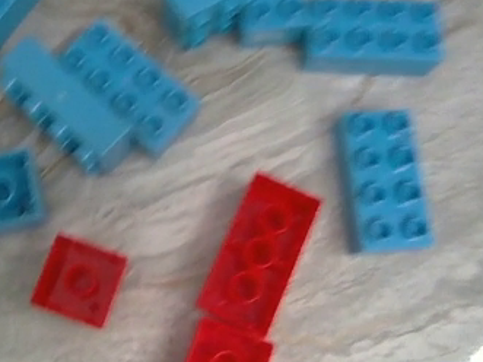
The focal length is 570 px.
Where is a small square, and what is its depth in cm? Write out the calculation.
Pixel: (80, 276)
Endpoints: (44, 267), (115, 294)
Span in the image = sqrt((115 - 44)^2 + (294 - 267)^2) = 76 px
Physical span ≈ 3.1 cm
Distance = focal length * physical span / span in the image = 570 * 3.1 / 76 = 23.2 cm
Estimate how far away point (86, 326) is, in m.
0.252
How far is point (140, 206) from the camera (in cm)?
26.6
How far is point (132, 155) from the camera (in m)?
0.272
